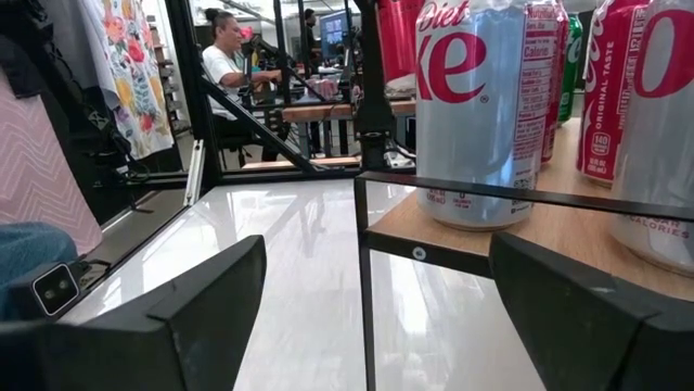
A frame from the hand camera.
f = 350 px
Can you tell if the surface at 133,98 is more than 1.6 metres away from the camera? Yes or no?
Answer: Yes
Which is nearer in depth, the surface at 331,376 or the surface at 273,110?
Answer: The surface at 331,376
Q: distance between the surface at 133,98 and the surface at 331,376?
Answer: 4.209 metres
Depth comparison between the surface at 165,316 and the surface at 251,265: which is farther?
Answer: The surface at 251,265
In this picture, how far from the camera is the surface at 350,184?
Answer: 0.769 metres
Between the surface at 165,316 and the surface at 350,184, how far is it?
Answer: 0.712 metres
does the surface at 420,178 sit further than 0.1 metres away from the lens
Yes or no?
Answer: Yes
